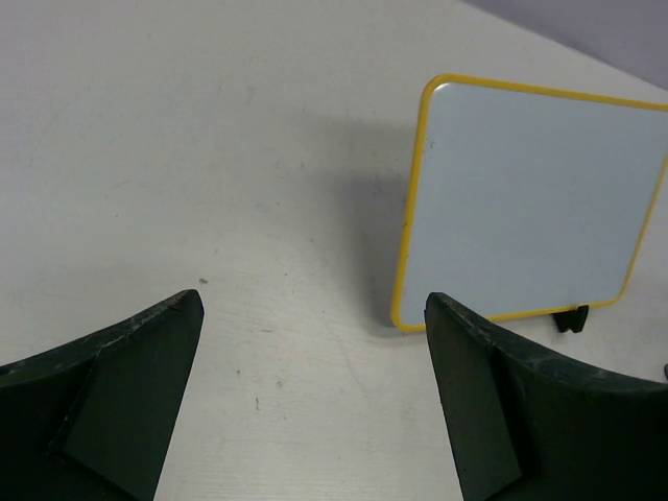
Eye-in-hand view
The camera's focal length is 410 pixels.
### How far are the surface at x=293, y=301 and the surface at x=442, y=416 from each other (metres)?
About 0.171m.

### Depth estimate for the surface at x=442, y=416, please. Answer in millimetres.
Depth: 370mm.

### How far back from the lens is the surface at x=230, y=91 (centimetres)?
It's about 41.1cm away.

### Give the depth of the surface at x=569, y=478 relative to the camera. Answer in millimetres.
Looks like 66mm.

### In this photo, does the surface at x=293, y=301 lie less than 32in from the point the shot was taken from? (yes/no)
yes

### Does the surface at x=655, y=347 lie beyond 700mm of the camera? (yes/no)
no

